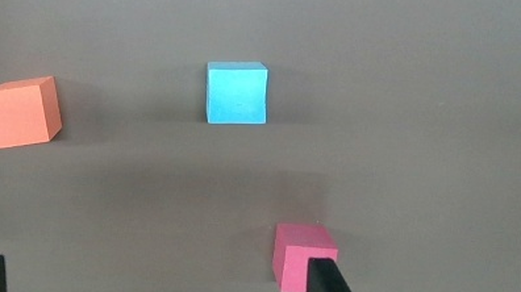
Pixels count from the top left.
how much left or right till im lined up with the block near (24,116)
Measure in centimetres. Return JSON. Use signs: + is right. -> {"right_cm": -17}
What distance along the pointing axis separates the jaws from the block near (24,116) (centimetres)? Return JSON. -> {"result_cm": 37}
